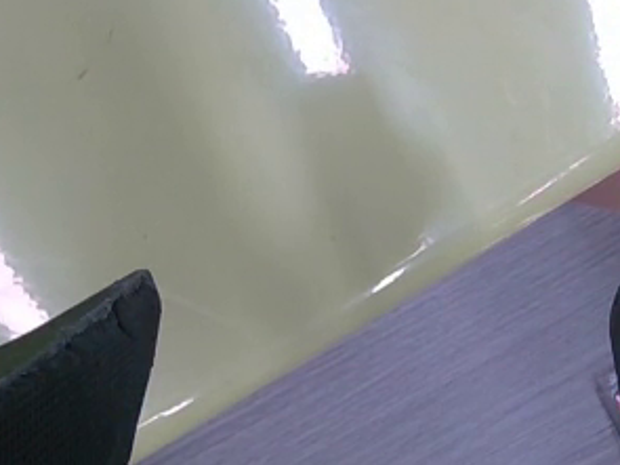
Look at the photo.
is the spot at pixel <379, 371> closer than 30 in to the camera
Yes
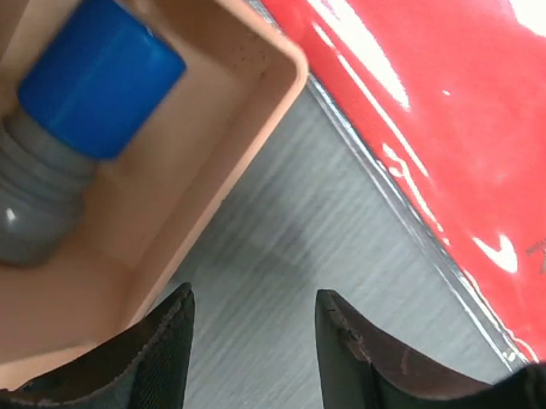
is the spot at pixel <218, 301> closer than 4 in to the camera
No
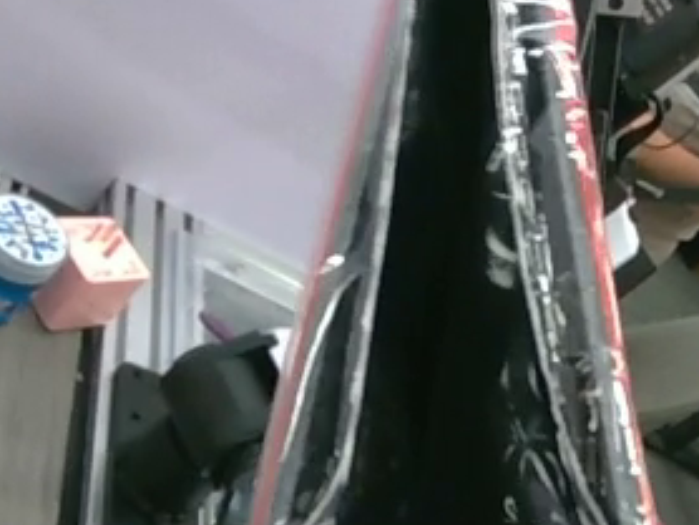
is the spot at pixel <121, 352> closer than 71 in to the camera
Yes
